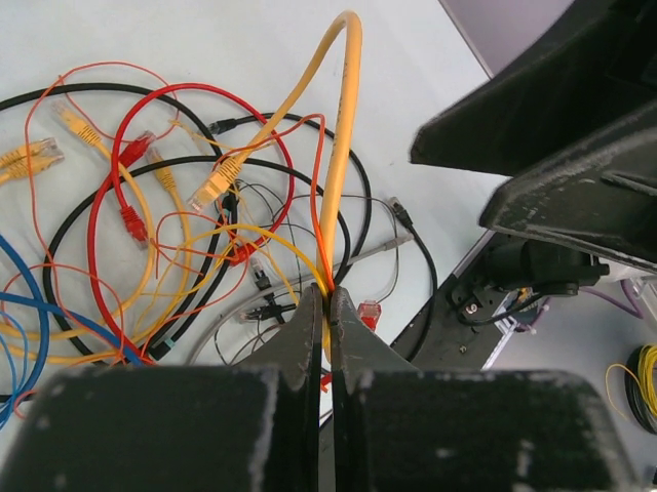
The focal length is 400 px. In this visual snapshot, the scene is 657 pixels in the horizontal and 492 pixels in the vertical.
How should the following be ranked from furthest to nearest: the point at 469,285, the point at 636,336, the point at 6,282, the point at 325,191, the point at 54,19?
the point at 636,336
the point at 469,285
the point at 54,19
the point at 6,282
the point at 325,191

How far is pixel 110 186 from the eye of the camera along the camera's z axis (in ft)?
1.196

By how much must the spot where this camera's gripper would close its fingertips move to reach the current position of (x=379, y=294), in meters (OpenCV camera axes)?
(0.058, 0.037, 0.330)

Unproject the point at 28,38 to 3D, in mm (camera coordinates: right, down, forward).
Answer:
(-275, -191, 360)

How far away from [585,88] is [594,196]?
0.069 m

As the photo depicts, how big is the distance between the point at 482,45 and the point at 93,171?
0.638 metres

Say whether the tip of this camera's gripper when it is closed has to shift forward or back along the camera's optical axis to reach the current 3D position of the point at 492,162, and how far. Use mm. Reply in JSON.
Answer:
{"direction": "forward", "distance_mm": 22}

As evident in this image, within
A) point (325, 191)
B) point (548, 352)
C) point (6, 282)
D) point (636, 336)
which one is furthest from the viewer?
point (636, 336)

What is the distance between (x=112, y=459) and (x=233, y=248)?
0.386 m

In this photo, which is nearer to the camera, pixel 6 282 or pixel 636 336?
pixel 6 282

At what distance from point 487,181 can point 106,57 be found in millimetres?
505

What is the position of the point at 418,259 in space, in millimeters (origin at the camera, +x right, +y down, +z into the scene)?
(111, 14, 515)

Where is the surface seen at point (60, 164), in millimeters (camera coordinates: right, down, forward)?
(-243, -76, 354)

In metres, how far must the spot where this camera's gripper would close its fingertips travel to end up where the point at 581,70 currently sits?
0.133

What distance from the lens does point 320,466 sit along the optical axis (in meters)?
0.078

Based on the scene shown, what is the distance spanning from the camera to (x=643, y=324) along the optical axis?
0.706 meters

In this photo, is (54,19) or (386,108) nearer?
(54,19)

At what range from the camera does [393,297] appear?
1.602 feet

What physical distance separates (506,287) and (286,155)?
1.106 feet

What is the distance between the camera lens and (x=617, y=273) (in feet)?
1.394

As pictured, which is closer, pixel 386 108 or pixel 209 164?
pixel 209 164

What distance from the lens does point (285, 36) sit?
0.483 metres

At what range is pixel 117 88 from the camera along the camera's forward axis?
37.7 centimetres

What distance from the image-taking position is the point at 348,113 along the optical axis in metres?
0.137

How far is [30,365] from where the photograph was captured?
12.60 inches

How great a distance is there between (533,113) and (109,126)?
36.9cm

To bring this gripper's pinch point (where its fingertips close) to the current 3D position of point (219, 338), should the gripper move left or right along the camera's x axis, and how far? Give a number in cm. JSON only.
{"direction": "left", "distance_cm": 10.8}
